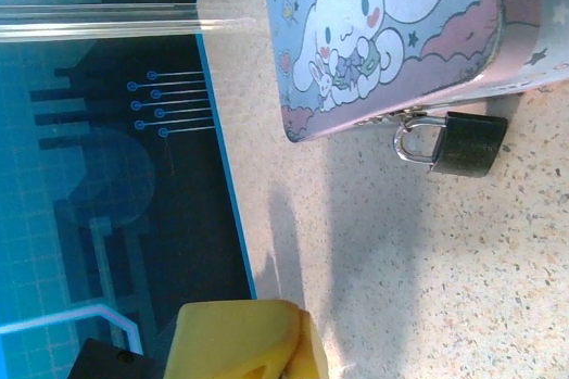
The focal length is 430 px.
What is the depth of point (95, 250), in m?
0.720
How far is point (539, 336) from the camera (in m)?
0.214
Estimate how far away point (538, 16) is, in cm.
12.5
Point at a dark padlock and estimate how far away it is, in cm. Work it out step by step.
Pixel: (463, 146)
Opposite edges: (445, 173), (452, 112)
Apparent size = √((452 - 445)² + (173 - 112)²) = 61 px
True size ≈ 3.1 cm
Distance = focal length × true size / apparent size = 430 × 3.1 / 61 = 21.9 cm
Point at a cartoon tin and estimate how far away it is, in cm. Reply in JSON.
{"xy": [388, 51], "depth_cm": 17.1}
